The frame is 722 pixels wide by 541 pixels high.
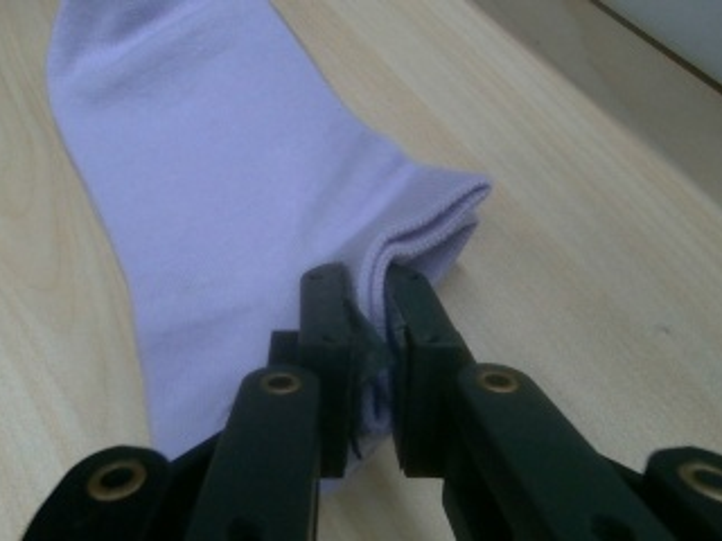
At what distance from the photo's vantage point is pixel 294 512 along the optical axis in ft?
0.15

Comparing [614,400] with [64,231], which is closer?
[614,400]

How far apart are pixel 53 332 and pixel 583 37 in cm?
19.2

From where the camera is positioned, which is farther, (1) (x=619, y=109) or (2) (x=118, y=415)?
(1) (x=619, y=109)

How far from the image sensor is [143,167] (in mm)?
148

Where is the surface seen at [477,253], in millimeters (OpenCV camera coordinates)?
(32, -5, 140)

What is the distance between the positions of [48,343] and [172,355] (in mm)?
48

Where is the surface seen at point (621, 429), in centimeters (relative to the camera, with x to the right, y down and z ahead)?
(6.1, 3.8, 12.2)

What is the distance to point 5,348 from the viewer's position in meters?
0.13

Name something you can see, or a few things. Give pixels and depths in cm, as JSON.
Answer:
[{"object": "sock", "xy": [219, 170], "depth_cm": 14.3}]

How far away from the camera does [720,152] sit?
15.2 centimetres

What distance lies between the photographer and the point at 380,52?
0.17 m

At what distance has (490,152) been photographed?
6.04 inches

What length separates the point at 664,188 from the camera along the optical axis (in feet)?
0.48

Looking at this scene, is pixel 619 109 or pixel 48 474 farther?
pixel 619 109

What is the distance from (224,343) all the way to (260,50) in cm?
10.7

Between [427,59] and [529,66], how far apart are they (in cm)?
3.3

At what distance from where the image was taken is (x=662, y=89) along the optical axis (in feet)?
0.53
